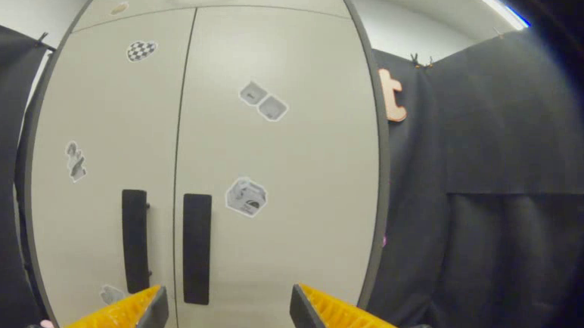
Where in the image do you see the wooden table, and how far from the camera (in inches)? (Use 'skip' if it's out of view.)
skip

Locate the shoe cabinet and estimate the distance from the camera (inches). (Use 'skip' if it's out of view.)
(203,183), 10.4 inches

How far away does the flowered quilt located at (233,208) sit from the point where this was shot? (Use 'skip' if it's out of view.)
skip

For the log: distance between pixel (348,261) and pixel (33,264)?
roughly 19.1 inches

